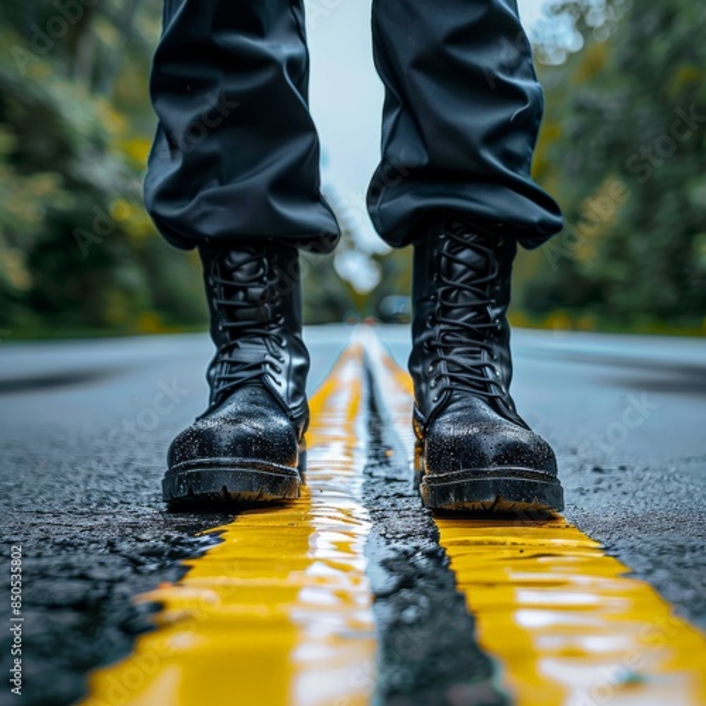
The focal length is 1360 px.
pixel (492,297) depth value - 117.1 cm
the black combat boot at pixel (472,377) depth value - 113.9 cm
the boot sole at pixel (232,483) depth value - 106.9 cm
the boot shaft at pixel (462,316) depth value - 116.3 cm
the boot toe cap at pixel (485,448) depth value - 105.7 cm
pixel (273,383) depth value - 117.7 cm
